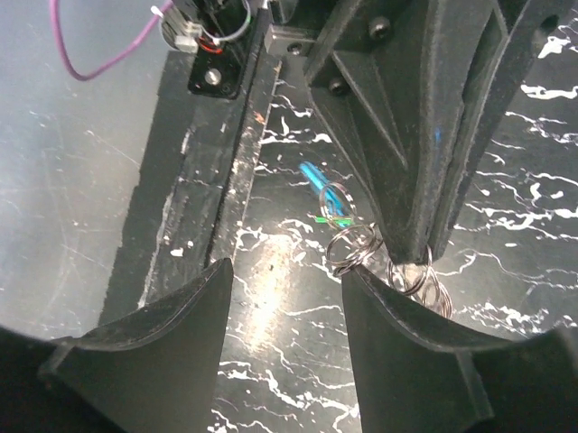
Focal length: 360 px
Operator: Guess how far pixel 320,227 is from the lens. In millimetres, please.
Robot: ~405 millimetres
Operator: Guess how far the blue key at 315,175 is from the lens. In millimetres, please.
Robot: ~413 millimetres
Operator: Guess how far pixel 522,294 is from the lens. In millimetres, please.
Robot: ~356 millimetres
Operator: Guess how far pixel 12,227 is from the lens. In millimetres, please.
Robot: ~490 millimetres
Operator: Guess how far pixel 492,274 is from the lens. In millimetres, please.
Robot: ~363 millimetres
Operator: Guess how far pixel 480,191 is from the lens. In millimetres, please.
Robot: ~376 millimetres
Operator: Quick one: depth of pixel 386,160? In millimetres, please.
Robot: ~126 millimetres
